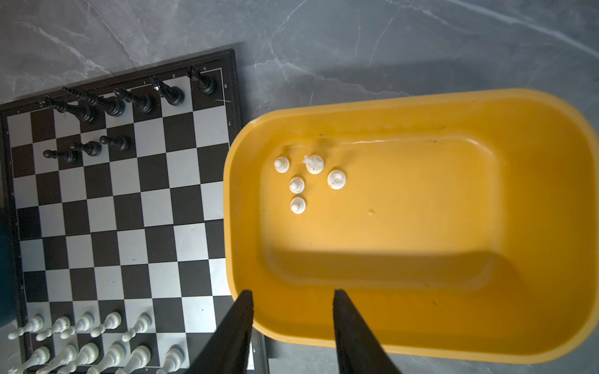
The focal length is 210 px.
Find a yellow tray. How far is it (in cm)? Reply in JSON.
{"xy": [454, 343], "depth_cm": 14.1}
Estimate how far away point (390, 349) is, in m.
0.14
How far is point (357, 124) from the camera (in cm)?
17.9
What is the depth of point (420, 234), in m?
0.20
